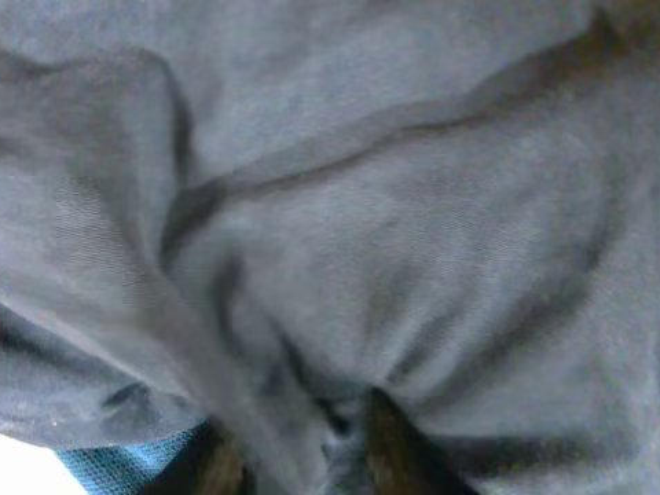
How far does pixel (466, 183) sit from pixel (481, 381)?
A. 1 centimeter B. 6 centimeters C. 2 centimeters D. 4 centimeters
D
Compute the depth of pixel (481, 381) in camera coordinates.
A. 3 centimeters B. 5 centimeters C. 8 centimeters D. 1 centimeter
C
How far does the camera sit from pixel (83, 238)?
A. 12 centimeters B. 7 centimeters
B
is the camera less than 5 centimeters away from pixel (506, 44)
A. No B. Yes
A
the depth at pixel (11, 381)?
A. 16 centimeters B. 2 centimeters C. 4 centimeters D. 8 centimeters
D
